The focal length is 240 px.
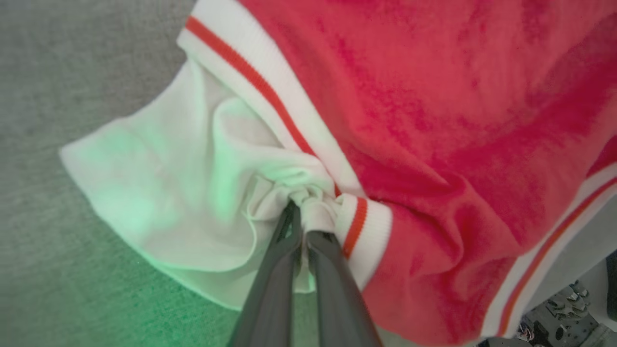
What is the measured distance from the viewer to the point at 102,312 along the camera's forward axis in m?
0.09

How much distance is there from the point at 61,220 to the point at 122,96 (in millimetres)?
52

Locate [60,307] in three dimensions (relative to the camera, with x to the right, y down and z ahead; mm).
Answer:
(-95, 54, 85)

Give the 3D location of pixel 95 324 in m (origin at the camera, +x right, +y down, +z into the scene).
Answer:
(-0.083, 0.062, 0.089)

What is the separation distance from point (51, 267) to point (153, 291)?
0.04 meters

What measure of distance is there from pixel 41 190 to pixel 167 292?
0.06m

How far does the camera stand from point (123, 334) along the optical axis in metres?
0.09

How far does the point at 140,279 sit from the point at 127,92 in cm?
7.4

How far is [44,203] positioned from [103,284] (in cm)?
3.8

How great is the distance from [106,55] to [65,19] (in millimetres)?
22

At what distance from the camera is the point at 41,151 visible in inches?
3.28

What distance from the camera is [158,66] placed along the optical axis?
90 millimetres

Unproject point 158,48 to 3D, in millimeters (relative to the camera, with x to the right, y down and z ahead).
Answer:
(-57, -46, 90)

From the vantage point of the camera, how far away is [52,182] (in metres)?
0.08

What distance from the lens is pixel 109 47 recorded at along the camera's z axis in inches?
3.44

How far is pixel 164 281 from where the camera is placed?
0.321ft

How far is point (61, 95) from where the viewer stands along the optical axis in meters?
0.08

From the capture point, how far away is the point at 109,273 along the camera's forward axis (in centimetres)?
8.9
